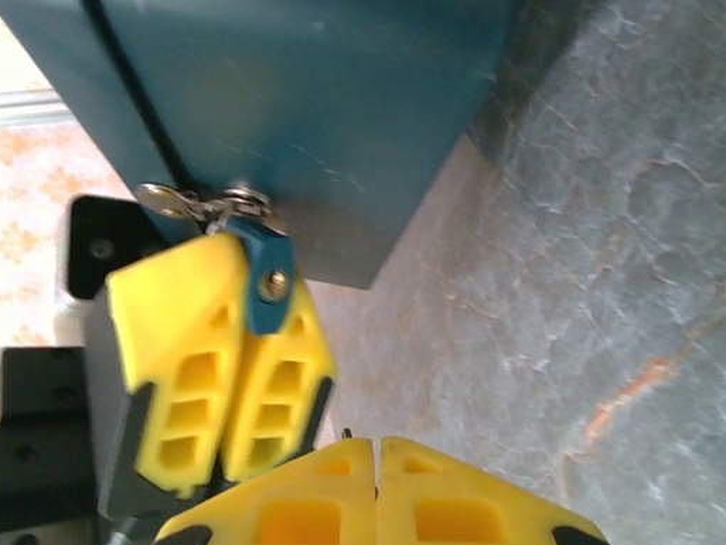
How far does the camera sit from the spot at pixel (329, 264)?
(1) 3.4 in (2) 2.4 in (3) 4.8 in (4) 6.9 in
(4) 6.9 in
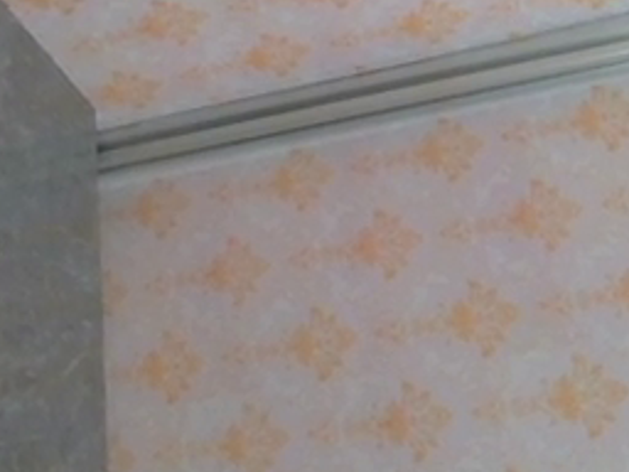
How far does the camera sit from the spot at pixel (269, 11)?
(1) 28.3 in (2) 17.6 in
(1) 28.3 in
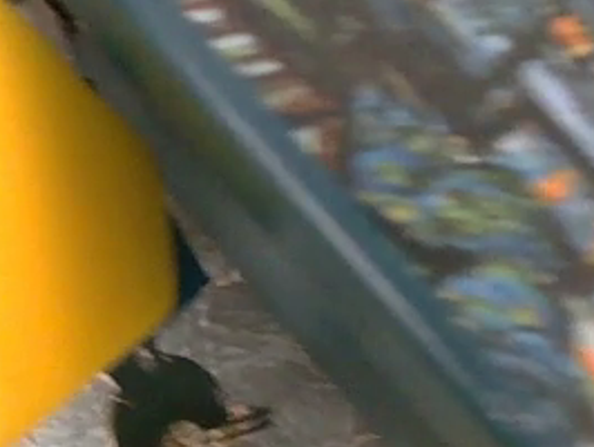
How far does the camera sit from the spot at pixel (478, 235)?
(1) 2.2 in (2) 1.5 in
(1) 2.2 in
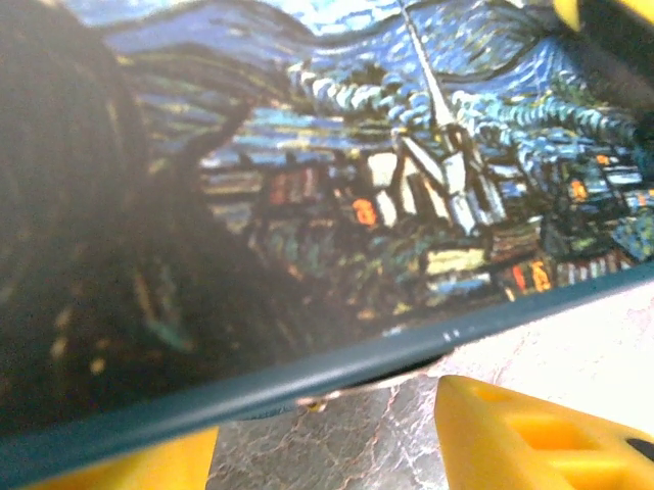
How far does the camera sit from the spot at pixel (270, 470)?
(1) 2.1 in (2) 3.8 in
(2) 3.8 in
